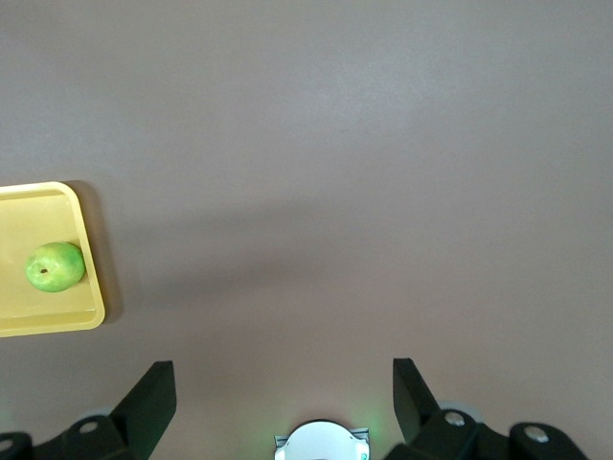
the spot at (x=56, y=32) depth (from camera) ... 57.0 cm
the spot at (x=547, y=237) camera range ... 62.8 cm
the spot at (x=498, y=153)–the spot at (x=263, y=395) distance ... 60.2 cm
